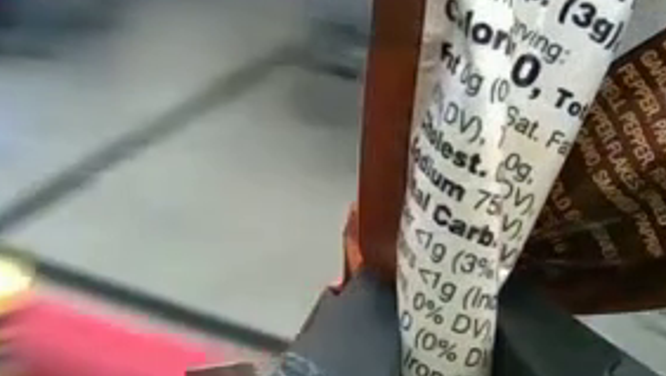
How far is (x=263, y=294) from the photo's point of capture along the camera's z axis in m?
2.09

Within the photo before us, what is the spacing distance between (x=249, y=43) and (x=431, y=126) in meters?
4.00

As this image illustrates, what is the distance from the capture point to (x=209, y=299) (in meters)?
2.03

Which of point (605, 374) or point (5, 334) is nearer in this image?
point (605, 374)

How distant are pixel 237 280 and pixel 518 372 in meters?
2.09

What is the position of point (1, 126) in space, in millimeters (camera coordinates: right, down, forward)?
(-1176, -220, 2776)

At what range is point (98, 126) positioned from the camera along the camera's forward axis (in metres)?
2.89

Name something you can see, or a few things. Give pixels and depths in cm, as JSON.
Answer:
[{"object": "flat brown printed packet", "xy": [662, 55], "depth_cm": 8.8}]

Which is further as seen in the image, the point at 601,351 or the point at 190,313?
the point at 190,313

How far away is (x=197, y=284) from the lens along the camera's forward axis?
2093 mm

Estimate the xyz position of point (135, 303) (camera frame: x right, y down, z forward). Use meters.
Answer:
(-0.499, 0.293, 1.987)

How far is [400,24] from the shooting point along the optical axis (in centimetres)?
8.2

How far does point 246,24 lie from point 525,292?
14.115ft

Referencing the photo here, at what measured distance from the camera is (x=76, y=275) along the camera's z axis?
6.754 feet

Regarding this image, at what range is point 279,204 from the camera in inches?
100.52

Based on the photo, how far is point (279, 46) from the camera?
403.7cm

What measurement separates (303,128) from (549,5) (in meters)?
3.09
